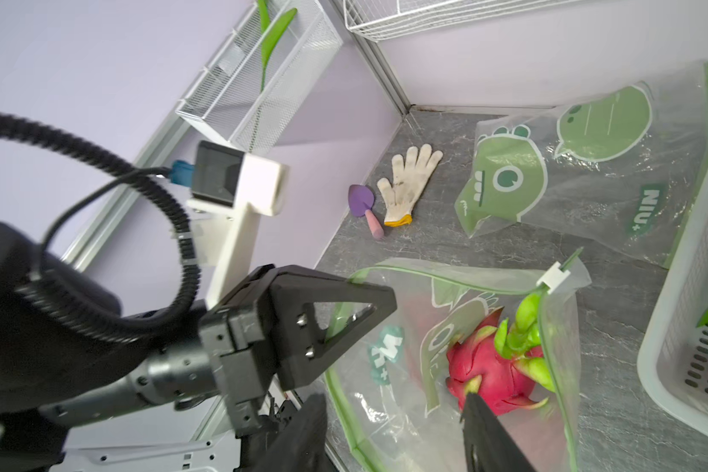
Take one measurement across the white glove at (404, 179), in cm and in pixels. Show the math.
Actual span: about 19.4 cm
Edges: (384, 223), (418, 152)
Span in pixels = sqrt((418 - 384)^2 + (223 - 152)^2) = 79 px
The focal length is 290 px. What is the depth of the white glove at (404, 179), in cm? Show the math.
Distance from the camera = focal length * actual span / span in pixels = 290 * 19.4 / 79 = 71.2 cm
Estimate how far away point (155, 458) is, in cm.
36.9
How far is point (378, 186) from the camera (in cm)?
72.9
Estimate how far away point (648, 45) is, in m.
0.400
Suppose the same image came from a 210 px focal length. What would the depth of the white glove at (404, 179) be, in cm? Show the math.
Distance from the camera = focal length * actual span / span in pixels = 210 * 19.4 / 79 = 51.6 cm
